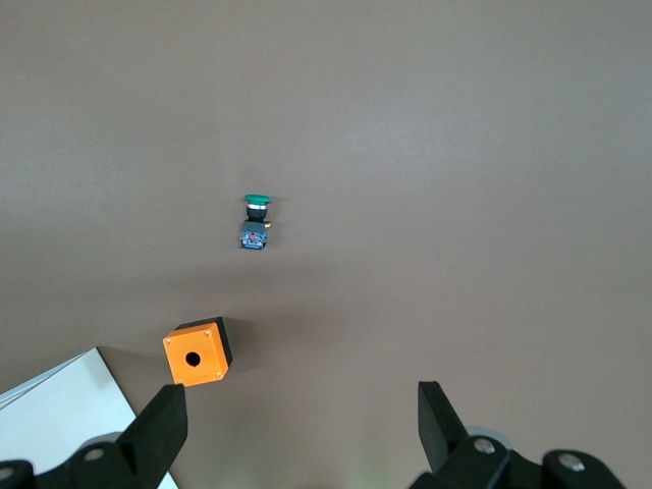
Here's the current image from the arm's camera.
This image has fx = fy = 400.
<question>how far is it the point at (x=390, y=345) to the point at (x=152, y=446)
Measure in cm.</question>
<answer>approximately 53.5 centimetres</answer>
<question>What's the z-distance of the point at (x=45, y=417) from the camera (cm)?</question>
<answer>approximately 47.5 centimetres</answer>
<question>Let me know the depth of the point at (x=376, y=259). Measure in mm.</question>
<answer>approximately 607 millimetres</answer>
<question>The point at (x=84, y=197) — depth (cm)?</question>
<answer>approximately 59.9 centimetres</answer>
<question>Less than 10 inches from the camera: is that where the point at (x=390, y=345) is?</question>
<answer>no</answer>
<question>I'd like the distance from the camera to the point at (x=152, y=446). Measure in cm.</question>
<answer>approximately 12.0 centimetres</answer>
